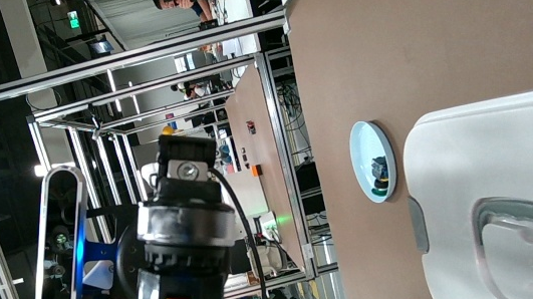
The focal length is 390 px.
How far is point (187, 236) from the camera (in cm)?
12.7
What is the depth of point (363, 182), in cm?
89.7
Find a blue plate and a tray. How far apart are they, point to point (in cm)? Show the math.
Blue plate: pixel (361, 173), depth ≈ 89.5 cm
Tray: pixel (463, 209), depth ≈ 33.8 cm
Gap in the image plane ≈ 14.1 cm
Depth gap = 89.5 - 33.8 = 55.7 cm
Distance = √(gap in the image plane² + depth gap²) = √(14.1² + 55.7²) = 57.5 cm
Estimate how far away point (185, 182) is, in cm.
13.9
